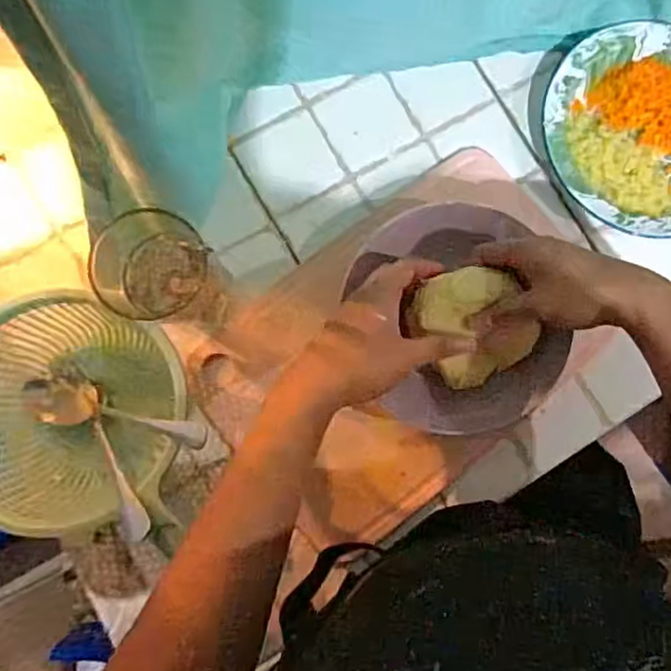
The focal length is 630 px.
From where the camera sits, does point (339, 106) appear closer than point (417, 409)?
No

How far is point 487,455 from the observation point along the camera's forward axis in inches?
21.60

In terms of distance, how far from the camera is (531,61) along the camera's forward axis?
1.931 feet

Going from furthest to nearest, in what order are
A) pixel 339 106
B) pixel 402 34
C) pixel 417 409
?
pixel 339 106 → pixel 417 409 → pixel 402 34

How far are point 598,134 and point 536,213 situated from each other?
103 mm

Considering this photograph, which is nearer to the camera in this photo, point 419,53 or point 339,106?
point 419,53

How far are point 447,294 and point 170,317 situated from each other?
0.217 m

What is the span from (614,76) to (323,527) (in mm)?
511

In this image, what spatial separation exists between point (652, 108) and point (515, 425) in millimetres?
339

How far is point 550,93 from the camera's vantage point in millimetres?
563

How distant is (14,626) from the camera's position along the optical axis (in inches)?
34.45

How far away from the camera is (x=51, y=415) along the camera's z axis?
58.6 cm

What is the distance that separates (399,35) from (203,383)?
0.339 m

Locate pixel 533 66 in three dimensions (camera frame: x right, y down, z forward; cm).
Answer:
(19.9, -26.7, 58.8)

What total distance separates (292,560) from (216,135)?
36.6cm

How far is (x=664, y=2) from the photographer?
533 millimetres

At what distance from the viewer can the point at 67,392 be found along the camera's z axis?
1.930 ft

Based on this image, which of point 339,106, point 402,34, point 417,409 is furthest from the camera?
point 339,106

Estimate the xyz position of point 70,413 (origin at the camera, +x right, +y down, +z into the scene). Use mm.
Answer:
(-213, 65, 586)

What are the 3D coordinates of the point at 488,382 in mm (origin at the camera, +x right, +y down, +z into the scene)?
(138, 42, 535)

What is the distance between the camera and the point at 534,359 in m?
0.525

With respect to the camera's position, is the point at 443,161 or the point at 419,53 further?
the point at 443,161

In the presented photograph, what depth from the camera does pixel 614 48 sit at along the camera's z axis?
1.855 feet
